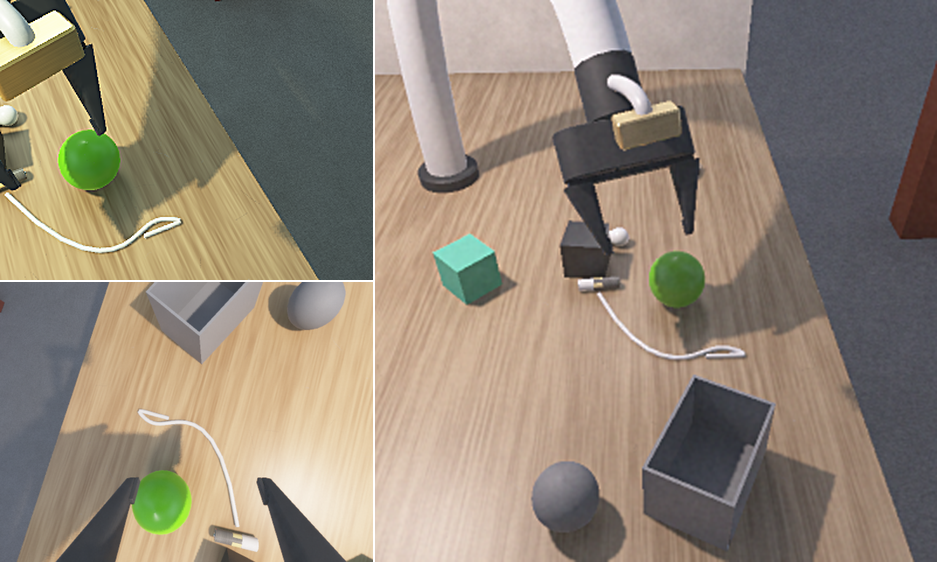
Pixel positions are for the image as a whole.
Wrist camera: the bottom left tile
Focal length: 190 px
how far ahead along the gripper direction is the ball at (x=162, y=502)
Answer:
The ball at (x=162, y=502) is 2.5 centimeters ahead.
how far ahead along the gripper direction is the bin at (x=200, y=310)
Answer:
The bin at (x=200, y=310) is 22.9 centimeters ahead.
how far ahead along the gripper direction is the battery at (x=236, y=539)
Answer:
The battery at (x=236, y=539) is 2.4 centimeters ahead.
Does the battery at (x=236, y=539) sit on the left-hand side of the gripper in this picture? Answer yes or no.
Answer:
No
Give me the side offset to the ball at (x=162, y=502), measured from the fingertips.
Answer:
It's 3.2 centimeters left.
